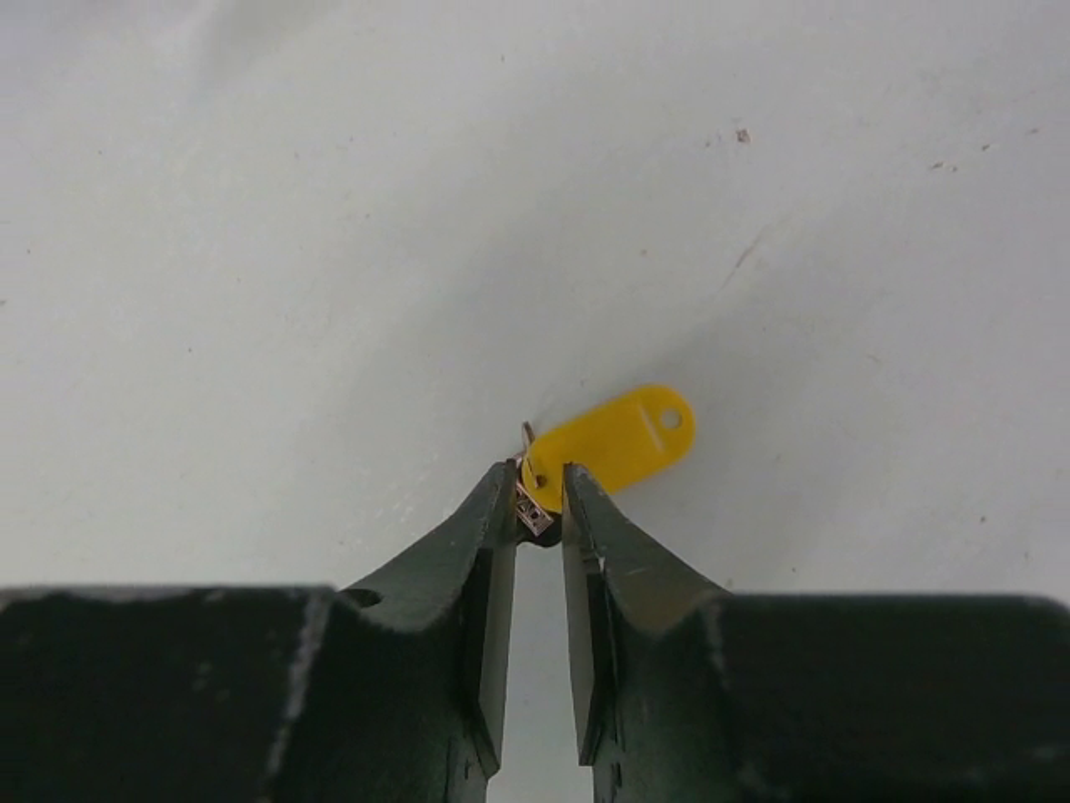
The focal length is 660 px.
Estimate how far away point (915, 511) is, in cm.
17.6
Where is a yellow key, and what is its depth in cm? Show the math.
Pixel: (611, 444)
Opposite edges: (591, 409), (625, 487)
Span in the image = √((625 − 591)² + (487 − 409)²) = 85 px
True span ≈ 2.3 cm
Distance from the camera = focal length × true span / span in the image = 660 × 2.3 / 85 = 17.9 cm
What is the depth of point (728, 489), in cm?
17.7
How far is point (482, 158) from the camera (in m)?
0.189
